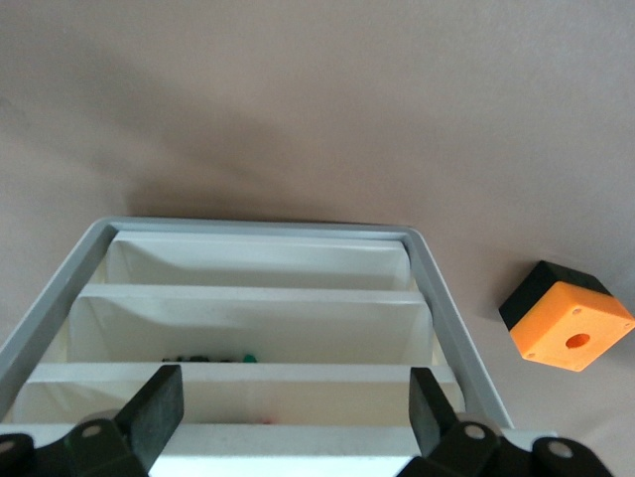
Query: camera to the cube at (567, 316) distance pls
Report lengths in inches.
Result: 13.4 inches
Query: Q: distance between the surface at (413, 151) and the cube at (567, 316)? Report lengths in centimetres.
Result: 20.3 centimetres
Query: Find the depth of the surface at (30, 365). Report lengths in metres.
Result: 0.222 metres
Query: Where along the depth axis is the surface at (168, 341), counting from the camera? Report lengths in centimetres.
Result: 30.9 centimetres
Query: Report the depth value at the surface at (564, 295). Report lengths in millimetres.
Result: 346 millimetres
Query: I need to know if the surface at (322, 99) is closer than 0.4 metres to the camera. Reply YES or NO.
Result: YES
